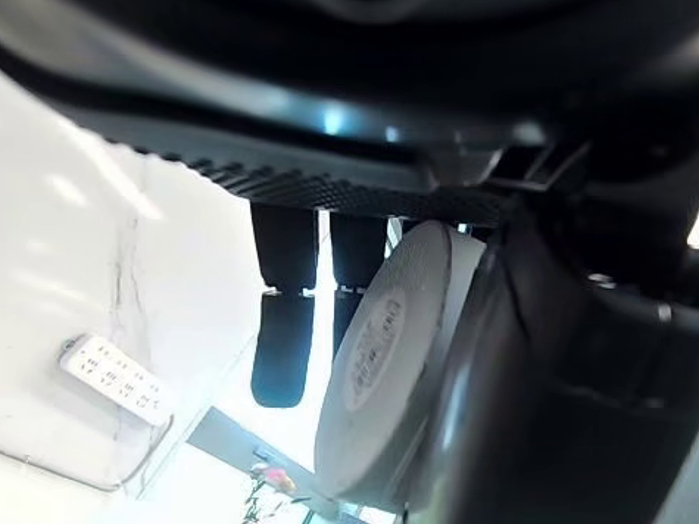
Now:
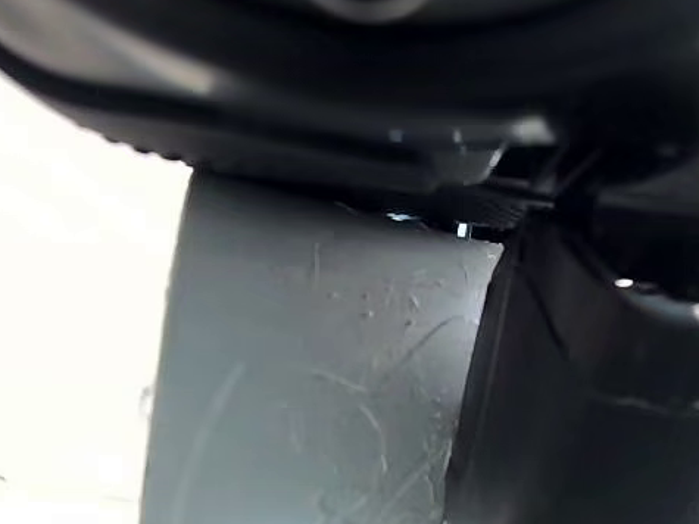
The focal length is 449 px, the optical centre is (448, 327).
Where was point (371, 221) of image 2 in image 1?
moved
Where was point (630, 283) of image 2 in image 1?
on the gripper
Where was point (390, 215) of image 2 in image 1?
moved
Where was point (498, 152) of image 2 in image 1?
on the gripper
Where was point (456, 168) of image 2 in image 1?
on the gripper
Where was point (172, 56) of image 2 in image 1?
on the gripper
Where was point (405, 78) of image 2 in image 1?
on the gripper
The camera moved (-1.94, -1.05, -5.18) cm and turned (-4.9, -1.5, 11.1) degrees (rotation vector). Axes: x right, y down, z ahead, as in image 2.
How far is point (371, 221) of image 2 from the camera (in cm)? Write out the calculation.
Same point in image 1: it moved, so can't triangulate
Depth by eye ≈ 7.5 cm
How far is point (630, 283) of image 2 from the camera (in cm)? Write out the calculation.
Same point in image 1: it moves with the camera, so can't triangulate
Depth by eye ≈ 5.1 cm
